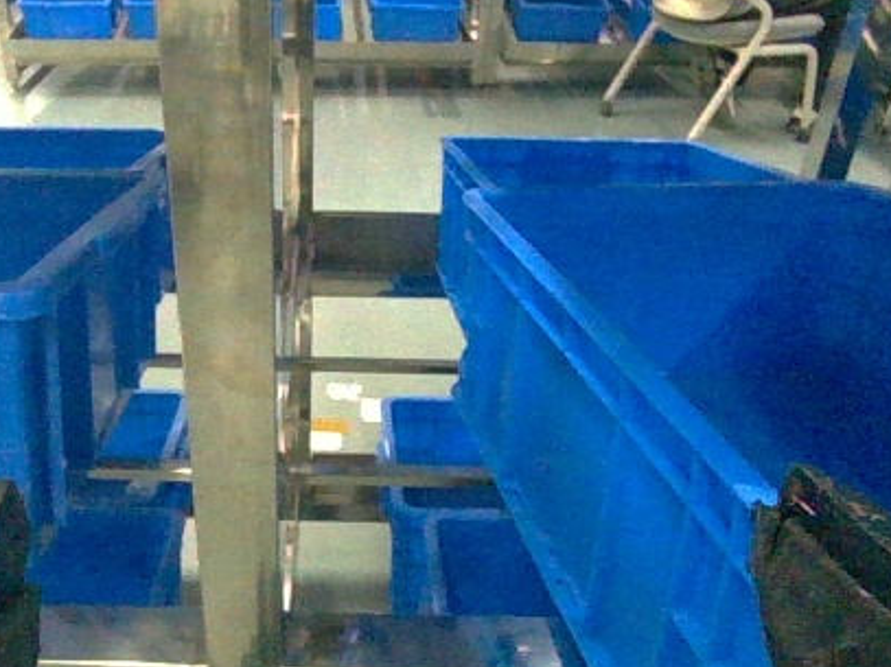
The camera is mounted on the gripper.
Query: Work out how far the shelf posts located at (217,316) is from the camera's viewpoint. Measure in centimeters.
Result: Looks like 33.8cm.
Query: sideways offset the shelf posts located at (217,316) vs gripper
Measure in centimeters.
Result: For the shelf posts located at (217,316): 4.8cm to the left.
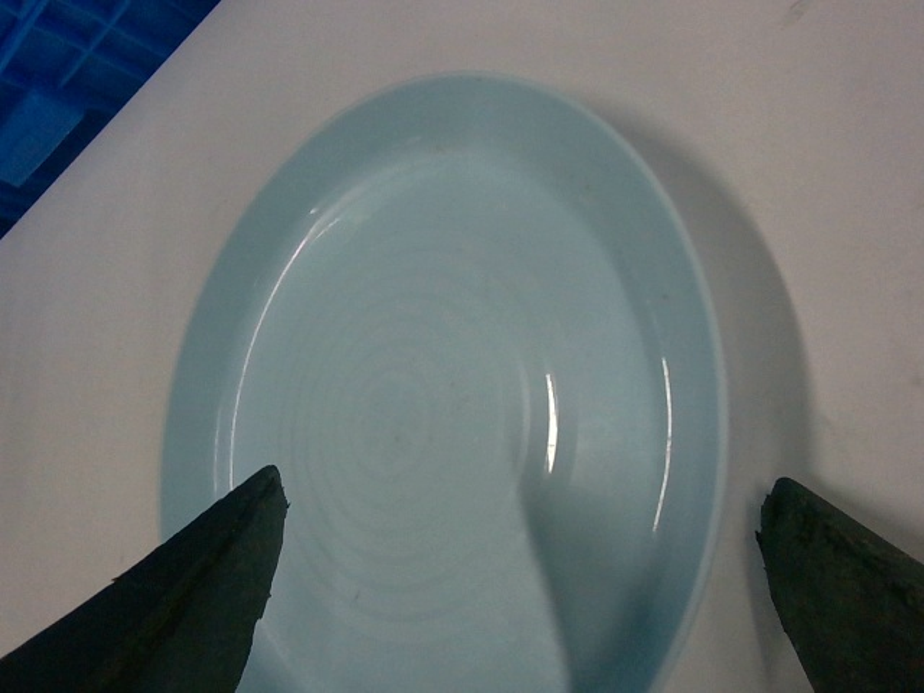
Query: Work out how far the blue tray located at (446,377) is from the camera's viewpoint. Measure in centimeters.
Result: Looks like 15.3cm.
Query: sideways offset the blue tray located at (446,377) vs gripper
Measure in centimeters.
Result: For the blue tray located at (446,377): 1.6cm to the left.
